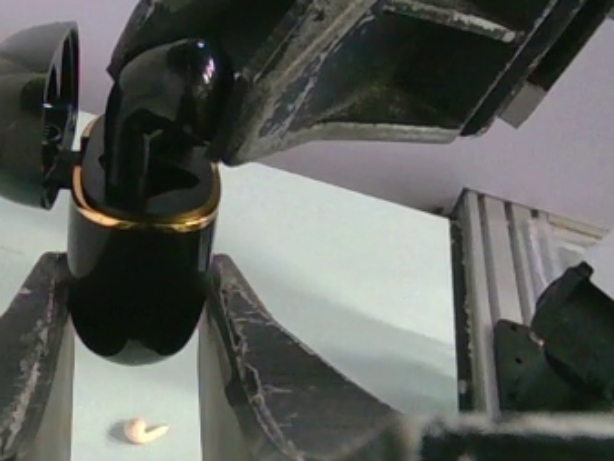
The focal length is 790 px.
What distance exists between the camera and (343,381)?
3.72 inches

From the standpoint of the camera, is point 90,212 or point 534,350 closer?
point 90,212

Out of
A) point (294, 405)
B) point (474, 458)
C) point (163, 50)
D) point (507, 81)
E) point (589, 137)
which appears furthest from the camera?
point (589, 137)

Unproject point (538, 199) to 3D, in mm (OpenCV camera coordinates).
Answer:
(246, -36, 921)

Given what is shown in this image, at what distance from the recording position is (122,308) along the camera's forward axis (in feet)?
0.398

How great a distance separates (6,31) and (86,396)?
501 millimetres

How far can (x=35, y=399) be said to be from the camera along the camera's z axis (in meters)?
0.084

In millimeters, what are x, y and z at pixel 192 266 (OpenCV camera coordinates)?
(-18, 6, 121)

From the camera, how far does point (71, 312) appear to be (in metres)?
0.125

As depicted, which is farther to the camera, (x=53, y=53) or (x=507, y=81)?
(x=507, y=81)

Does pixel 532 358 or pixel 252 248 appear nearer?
pixel 532 358

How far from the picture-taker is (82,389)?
0.562m

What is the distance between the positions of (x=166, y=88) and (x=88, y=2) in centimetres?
79.4

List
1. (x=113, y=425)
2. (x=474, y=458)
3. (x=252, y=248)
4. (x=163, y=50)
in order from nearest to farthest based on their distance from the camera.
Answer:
(x=474, y=458), (x=163, y=50), (x=113, y=425), (x=252, y=248)

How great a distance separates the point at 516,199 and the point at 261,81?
849mm

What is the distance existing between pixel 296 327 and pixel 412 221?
0.753 feet

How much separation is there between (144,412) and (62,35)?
48.4 cm

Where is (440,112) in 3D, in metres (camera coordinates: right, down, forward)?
(0.026, -0.025, 0.168)

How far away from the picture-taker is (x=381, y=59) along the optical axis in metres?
0.150

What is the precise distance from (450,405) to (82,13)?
536mm

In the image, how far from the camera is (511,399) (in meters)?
0.667

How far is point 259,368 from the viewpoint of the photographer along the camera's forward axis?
9.7 centimetres

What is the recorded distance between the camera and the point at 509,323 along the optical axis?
0.746 metres
